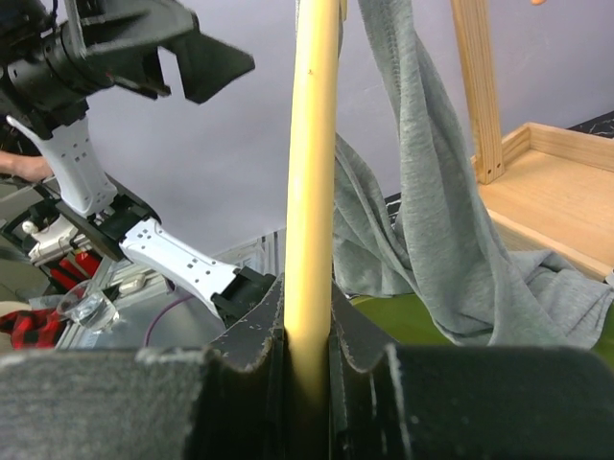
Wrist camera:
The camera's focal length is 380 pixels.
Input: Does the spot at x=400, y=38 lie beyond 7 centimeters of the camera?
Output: Yes.
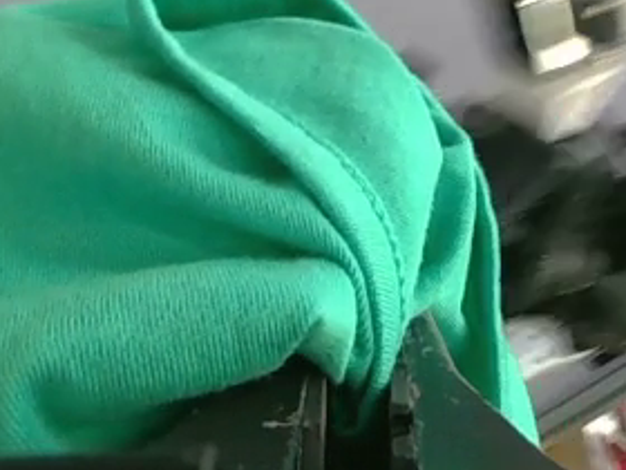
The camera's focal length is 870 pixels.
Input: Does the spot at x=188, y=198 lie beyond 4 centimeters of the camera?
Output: Yes.
